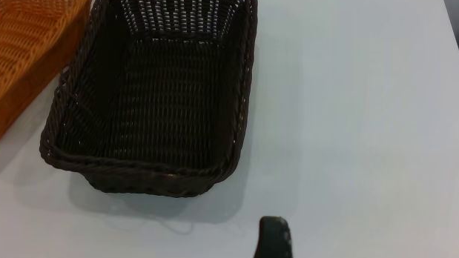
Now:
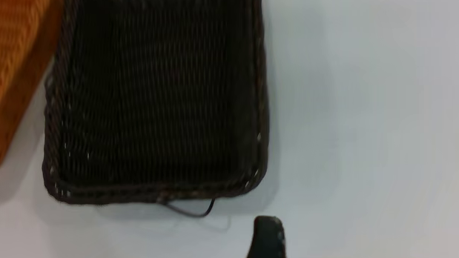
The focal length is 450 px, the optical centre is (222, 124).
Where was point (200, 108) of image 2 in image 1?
[186, 126]
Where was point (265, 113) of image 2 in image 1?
[243, 122]
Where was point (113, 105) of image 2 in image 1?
[110, 111]
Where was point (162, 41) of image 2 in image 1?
[164, 68]
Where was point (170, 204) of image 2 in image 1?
[142, 201]
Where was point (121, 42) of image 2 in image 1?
[128, 63]
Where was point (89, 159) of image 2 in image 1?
[80, 145]
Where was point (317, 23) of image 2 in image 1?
[298, 78]
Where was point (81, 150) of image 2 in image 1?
[76, 134]
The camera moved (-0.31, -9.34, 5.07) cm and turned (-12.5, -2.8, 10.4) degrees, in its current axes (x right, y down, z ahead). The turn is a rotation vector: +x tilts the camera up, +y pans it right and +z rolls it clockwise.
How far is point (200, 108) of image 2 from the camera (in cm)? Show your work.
Match in image 1: (186, 126)
Lens distortion: small
Without the rotation = (186, 126) rotated by (12.5, 2.8, -10.4) degrees = (199, 32)
Parallax in y = 32 - 108 = -76 px
Pixels from centre = 32 - 124 = -92 px
Depth = (focal length * move down - pixels from centre * move ahead) / parallax = (450 * (-9.34) - (-92) * 5.07) / (-76) = (-4203 - (-466.44)) / (-76) = -3736.56 / (-76) = 49.2 cm
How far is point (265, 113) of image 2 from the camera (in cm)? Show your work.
Match in image 1: (243, 122)
Lens distortion: small
Without the rotation = (243, 122) rotated by (12.5, 2.8, -10.4) degrees = (256, 17)
Parallax in y = 17 - 113 = -96 px
Pixels from centre = 17 - 124 = -107 px
Depth = (focal length * move down - pixels from centre * move ahead) / parallax = (450 * (-9.34) - (-107) * 5.07) / (-96) = (-4203 - (-542.49)) / (-96) = -3660.51 / (-96) = 38.1 cm
